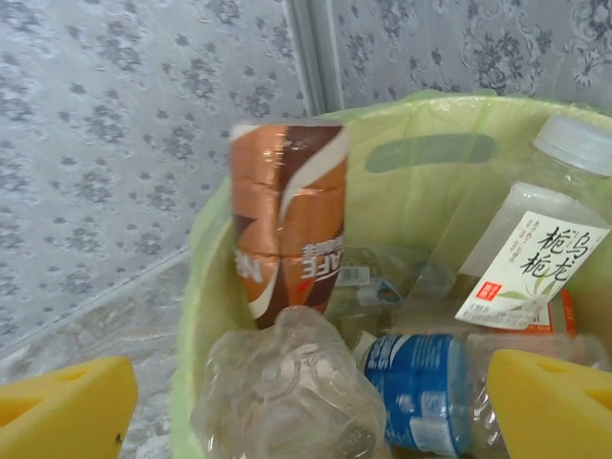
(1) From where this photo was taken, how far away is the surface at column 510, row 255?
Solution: About 0.207 m.
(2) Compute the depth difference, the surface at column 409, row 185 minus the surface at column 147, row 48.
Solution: About -0.089 m.
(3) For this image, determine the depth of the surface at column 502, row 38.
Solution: About 0.239 m.
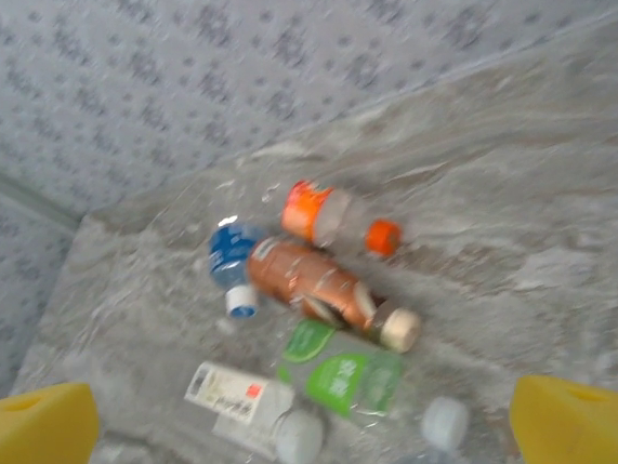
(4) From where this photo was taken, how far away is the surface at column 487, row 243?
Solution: About 0.350 m.
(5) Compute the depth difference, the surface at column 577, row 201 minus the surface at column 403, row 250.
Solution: About -0.063 m.
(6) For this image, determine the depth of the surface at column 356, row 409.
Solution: About 0.287 m.
